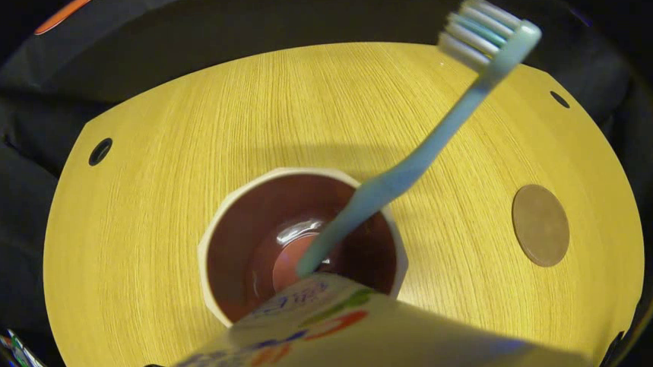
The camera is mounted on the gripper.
Give me the depth of pixel (448, 58).
=> 37.5 centimetres.
Please report the distance between the lens and pixel (195, 208).
=> 24.2 centimetres.
How much farther from the camera is pixel (305, 42) than pixel (300, 147)?
=> 8.8 centimetres.
How much greater is the camera distance to pixel (264, 162) than to pixel (209, 327)?
=> 8.9 centimetres.
Distance between pixel (195, 208) and pixel (264, 162) please
=> 9.7 centimetres.
